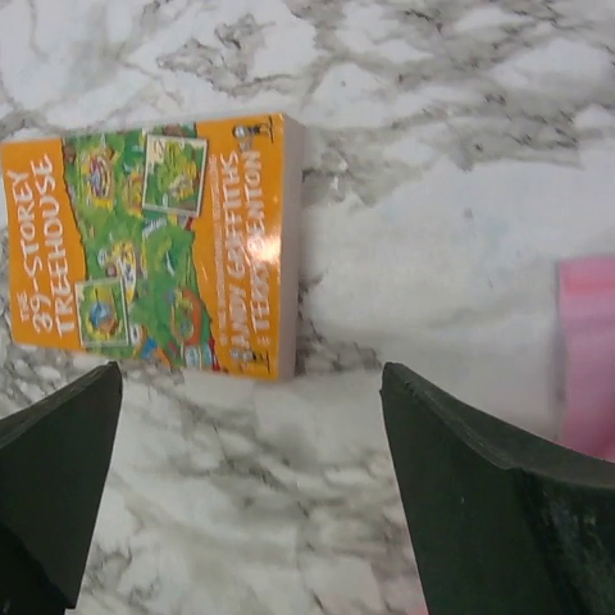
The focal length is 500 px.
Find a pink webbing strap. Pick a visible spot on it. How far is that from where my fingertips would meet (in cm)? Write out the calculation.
Where the fingertips would meet: pixel (249, 377), depth ≈ 14.9 cm
Pink webbing strap: pixel (602, 336), depth ≈ 20.6 cm
Forward = object depth - fingertip depth = 20.6 - 14.9 = 5.7 cm
Right of the fingertips ≈ 14.4 cm
Down from the fingertips ≈ -0.9 cm
Straight-line distance = √(forward² + right² + down²) = √(5.7² + 14.4² + (-0.9)²) = 15.5 cm
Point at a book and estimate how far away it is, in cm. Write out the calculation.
Pixel: (155, 233)
Edges: (151, 126), (151, 361)
Size in pixels = 361 - 126 = 235 px
Real size ≈ 12.8 cm
Depth = focal length · real size / size in pixels = 500 · 12.8 / 235 = 27.2 cm
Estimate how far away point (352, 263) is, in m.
0.251
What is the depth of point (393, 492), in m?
0.249
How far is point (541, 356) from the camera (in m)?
0.216
